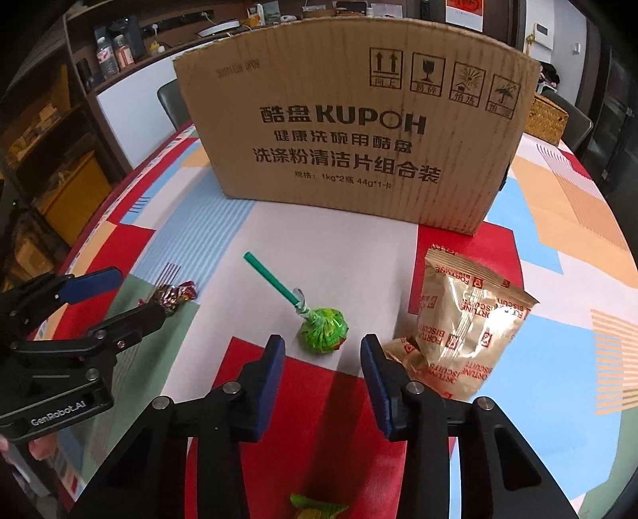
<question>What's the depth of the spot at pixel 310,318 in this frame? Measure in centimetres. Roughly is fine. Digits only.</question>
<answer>12</answer>
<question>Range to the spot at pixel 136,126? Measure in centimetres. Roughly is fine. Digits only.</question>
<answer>62</answer>
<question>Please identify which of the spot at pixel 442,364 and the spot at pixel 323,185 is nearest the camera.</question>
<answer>spot at pixel 442,364</answer>
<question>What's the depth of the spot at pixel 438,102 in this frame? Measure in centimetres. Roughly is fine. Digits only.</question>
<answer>10</answer>
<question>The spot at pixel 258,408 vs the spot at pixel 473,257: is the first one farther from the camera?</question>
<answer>No.</answer>
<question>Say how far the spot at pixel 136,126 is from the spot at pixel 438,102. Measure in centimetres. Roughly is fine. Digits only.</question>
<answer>107</answer>
